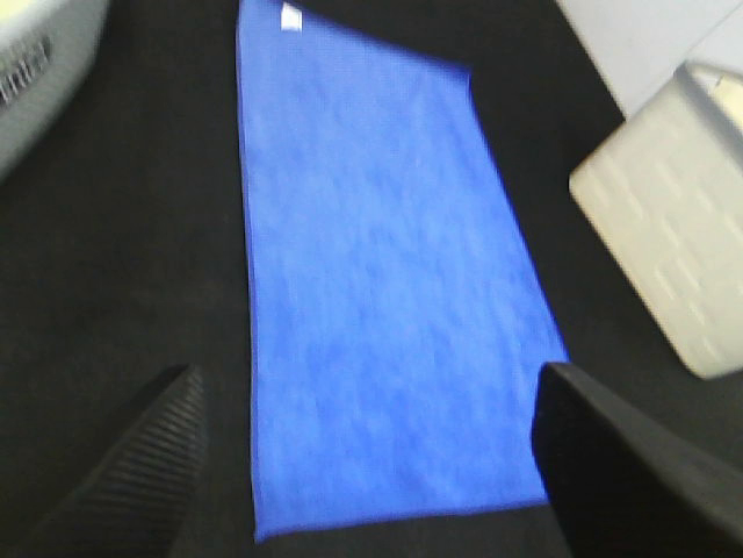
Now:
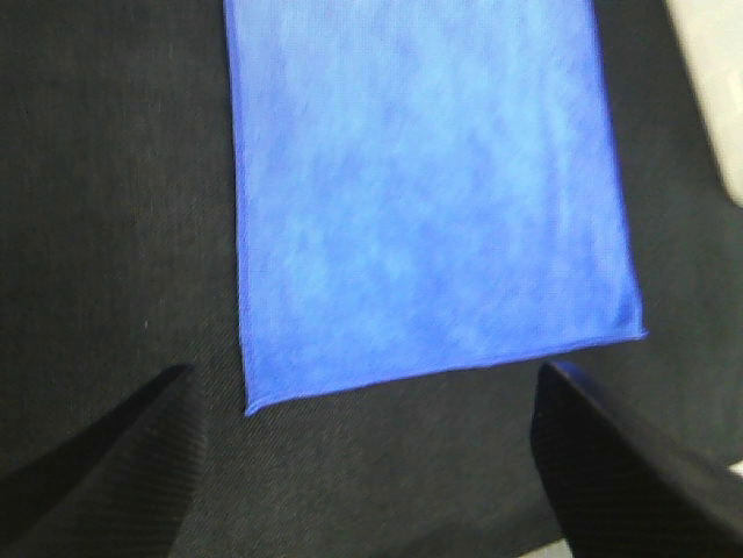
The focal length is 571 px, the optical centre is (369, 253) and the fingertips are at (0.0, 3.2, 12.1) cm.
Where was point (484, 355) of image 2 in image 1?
[462, 501]
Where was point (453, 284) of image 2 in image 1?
[427, 441]
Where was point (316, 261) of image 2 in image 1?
[310, 420]
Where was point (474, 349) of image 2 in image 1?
[451, 496]
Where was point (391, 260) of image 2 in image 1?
[373, 421]
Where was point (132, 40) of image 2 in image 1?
[186, 278]
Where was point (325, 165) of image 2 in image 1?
[316, 351]
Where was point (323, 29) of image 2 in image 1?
[313, 262]
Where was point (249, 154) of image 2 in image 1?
[260, 343]
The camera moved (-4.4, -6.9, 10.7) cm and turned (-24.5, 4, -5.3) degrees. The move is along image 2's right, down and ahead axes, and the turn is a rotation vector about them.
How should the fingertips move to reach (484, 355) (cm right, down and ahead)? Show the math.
Same point in image 1: (462, 501)
Lens distortion: small
Without the rotation = (462, 501) rotated by (24.5, -4, 5.3) degrees = (405, 247)
Disparity in y = 247 − 355 = -108 px
Pixels from centre = 247 − 253 = -6 px
Depth = (focal length × move down − pixels from centre × move ahead) ÷ disparity = (571 × (-6.9) − (-6) × 10.7) ÷ (-108) = (-3939.9 − (-64.2)) ÷ (-108) = -3875.7 ÷ (-108) = 35.9 cm
Right of the camera = (x − centre x) × depth ÷ focal length = (484 − 369) × 35.9 ÷ 571 = 7.2 cm
Down from the camera = (y − centre y) × depth ÷ focal length = (355 − 253) × 35.9 ÷ 571 = 6.4 cm
From the fingertips = (right, down, depth) − fingertips = (7.2, 6.4, 35.9) − (0.0, 3.2, 12.1) = (7.2, 3.2, 23.8) cm
Between the fingers? no
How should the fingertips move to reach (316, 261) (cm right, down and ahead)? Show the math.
Same point in image 1: (310, 420)
Lens distortion: small
Without the rotation = (310, 420) rotated by (24.5, -4, 5.3) degrees = (267, 163)
Disparity in y = 163 − 261 = -98 px
Pixels from centre = 163 − 253 = -90 px
Depth = (focal length × move down − pixels from centre × move ahead) ÷ disparity = (571 × (-6.9) − (-90) × 10.7) ÷ (-98) = (-3939.9 − (-963)) ÷ (-98) = -2976.9 ÷ (-98) = 30.4 cm
Right of the camera = (x − centre x) × depth ÷ focal length = (316 − 369) × 30.4 ÷ 571 = -2.8 cm
Down from the camera = (y − centre y) × depth ÷ focal length = (261 − 253) × 30.4 ÷ 571 = 0.4 cm
From the fingertips = (right, down, depth) − fingertips = (-2.8, 0.4, 30.4) − (0.0, 3.2, 12.1) = (-2.8, -2.8, 18.3) cm
Between the fingers? no
